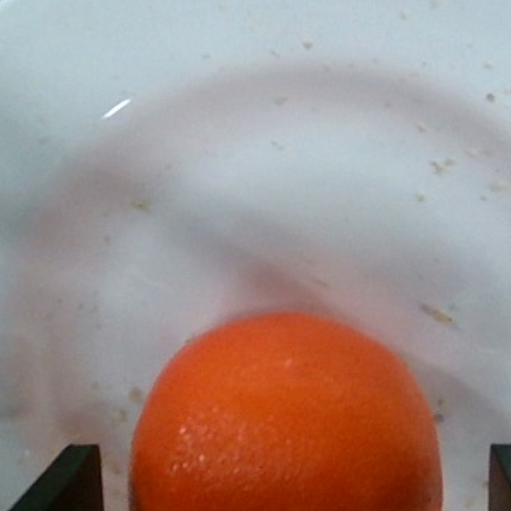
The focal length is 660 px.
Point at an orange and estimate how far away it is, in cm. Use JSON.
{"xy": [286, 460], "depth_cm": 13.4}
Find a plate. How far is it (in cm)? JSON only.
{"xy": [351, 99], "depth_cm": 15.8}
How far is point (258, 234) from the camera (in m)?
0.171
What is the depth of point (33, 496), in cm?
12.5
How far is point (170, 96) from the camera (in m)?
0.156
